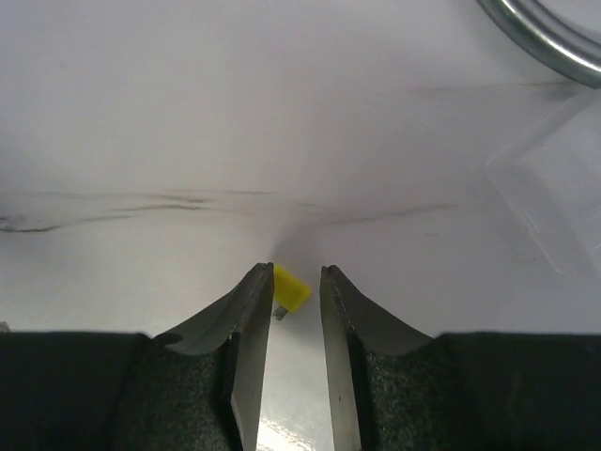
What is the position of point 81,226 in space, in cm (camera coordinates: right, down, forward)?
(-9.3, 0.0, 15.3)

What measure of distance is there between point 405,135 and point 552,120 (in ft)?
0.190

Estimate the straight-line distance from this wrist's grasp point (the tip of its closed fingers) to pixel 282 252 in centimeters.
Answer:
1.0

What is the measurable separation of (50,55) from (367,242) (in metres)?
0.150

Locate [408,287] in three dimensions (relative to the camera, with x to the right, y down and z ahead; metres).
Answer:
(0.045, 0.025, 0.157)

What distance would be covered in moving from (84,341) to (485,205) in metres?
0.156

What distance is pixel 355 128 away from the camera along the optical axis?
5.94 inches

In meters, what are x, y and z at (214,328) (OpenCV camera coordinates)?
(-0.020, 0.022, 0.082)

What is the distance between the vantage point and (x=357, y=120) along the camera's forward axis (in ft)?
0.494

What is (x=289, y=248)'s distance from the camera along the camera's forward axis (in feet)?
0.507

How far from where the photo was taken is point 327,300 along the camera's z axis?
0.123 metres

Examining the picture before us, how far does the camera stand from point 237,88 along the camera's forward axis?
14.9cm

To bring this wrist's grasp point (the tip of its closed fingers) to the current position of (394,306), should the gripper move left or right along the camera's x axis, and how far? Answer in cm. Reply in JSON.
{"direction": "right", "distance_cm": 4.5}

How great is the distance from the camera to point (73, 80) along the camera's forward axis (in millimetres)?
149

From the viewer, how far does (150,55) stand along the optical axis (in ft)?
0.486

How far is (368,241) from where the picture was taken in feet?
0.508

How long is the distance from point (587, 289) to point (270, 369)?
0.462ft

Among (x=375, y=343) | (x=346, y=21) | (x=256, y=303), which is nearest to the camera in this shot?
(x=375, y=343)

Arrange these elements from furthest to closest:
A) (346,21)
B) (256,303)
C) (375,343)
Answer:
(346,21) → (256,303) → (375,343)

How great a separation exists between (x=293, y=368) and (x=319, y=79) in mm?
122

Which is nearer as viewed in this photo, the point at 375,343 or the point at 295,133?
the point at 375,343

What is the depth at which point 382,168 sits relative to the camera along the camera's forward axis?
15.2 centimetres

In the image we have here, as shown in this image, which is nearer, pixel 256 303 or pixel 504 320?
pixel 256 303

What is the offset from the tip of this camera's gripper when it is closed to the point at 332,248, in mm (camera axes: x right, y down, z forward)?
(18, -9, 6)

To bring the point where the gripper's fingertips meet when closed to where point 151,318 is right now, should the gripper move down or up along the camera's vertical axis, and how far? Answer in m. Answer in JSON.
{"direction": "down", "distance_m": 0.020}

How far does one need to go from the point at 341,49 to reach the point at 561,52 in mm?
83

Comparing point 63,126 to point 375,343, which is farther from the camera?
point 63,126
